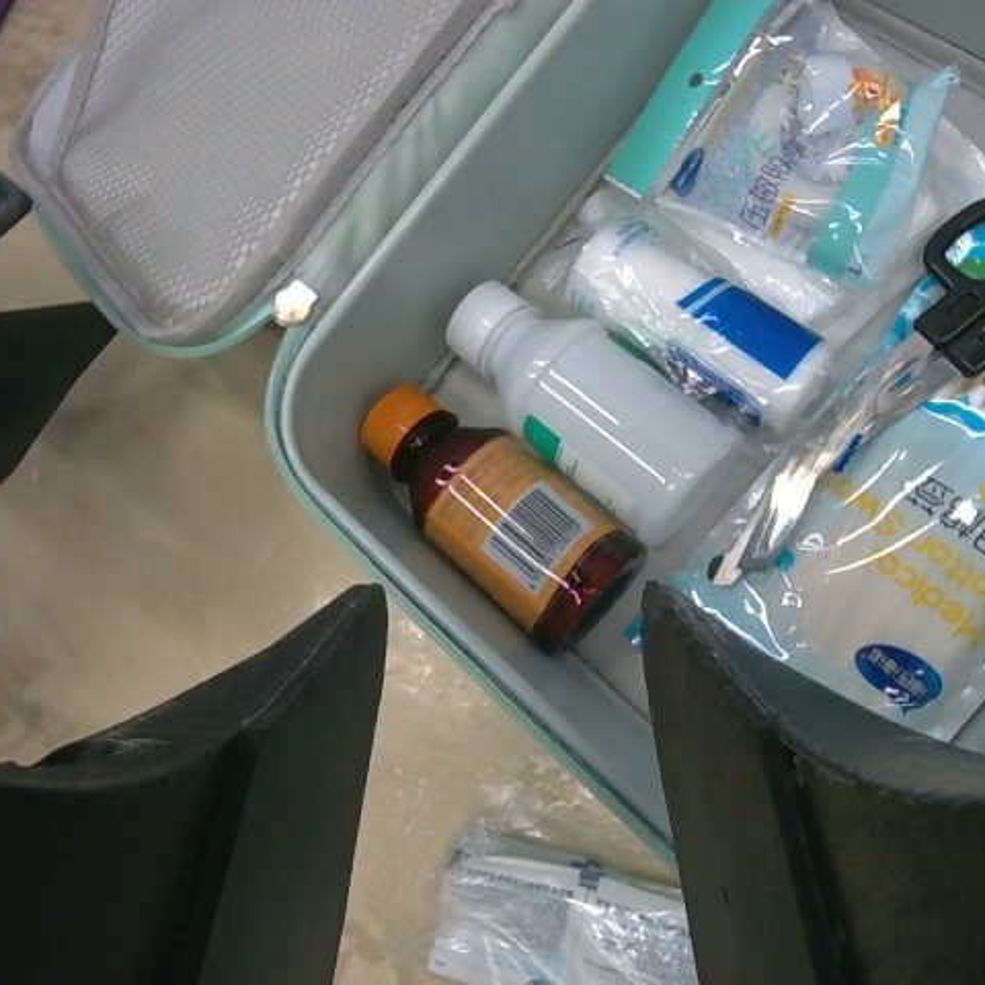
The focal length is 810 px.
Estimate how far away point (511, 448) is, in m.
0.26
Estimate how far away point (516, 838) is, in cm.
28.1
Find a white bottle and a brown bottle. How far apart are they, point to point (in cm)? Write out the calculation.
White bottle: at (589, 409), depth ~ 24.4 cm
Brown bottle: at (544, 553), depth ~ 23.9 cm
Difference across the image ~ 4.5 cm
Depth difference = 24.4 - 23.9 = 0.5 cm
Total distance = sqrt(difference across the image**2 + depth difference**2) = sqrt(4.5**2 + 0.5**2) = 4.5 cm
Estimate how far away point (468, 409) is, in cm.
28.2
